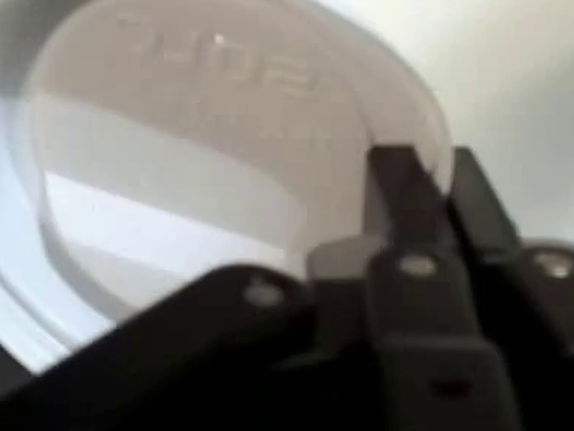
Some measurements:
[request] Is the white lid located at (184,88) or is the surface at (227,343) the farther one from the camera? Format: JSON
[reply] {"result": "white lid located at (184,88)"}
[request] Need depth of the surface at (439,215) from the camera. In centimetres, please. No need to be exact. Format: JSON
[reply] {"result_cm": 14}
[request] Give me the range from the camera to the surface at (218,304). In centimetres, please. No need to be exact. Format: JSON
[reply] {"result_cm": 12}
